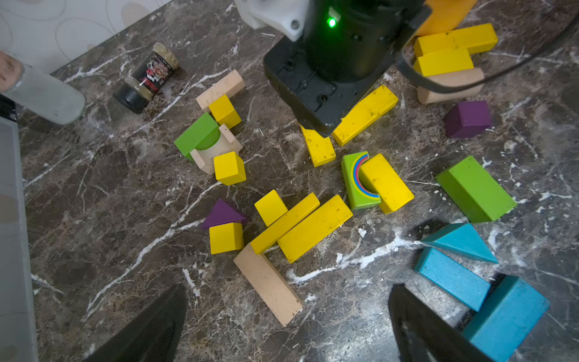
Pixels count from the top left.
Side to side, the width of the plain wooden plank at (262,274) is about 3.2 centimetres.
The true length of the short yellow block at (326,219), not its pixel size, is 8.9 centimetres.
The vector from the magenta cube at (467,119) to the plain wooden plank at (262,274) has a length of 28.2 centimetres.
